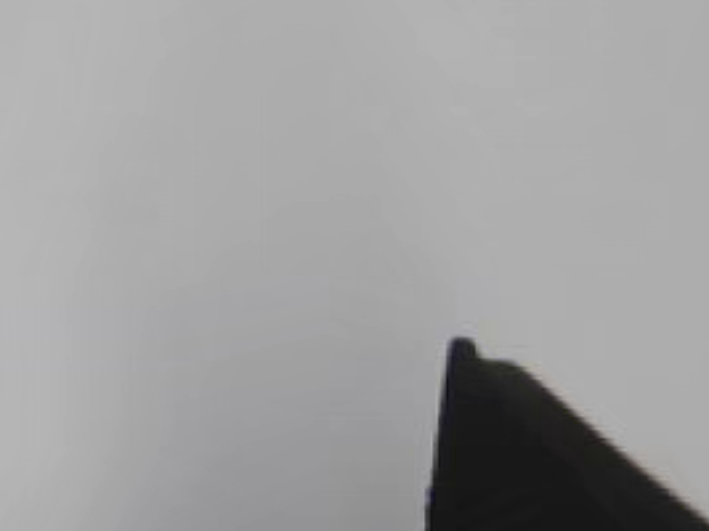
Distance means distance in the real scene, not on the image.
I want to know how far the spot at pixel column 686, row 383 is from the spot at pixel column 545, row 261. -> 5.1 cm.
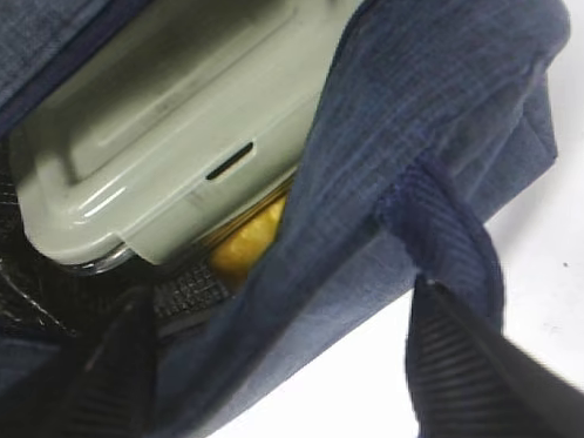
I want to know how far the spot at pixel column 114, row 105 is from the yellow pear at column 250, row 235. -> 6.8 cm.
